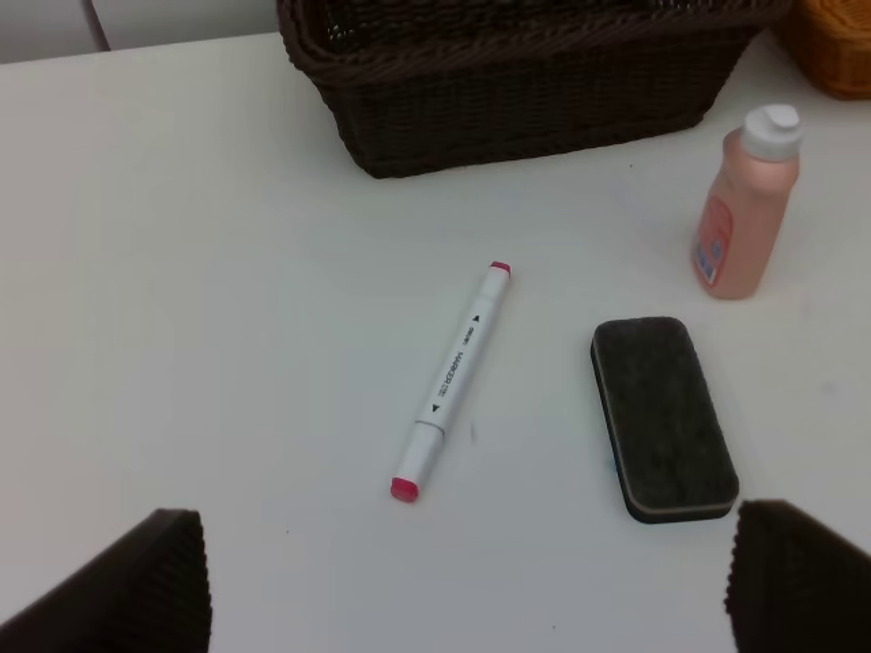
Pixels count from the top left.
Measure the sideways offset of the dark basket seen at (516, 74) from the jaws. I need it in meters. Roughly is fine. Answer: right 0.04 meters
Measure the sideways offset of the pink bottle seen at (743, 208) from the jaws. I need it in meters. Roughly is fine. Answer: right 0.15 meters
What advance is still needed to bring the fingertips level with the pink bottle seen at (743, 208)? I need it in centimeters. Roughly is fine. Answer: 32 centimeters
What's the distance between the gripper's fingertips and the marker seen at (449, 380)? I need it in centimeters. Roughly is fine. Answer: 33 centimeters
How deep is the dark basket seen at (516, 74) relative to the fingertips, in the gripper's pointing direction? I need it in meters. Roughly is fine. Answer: 0.41 meters
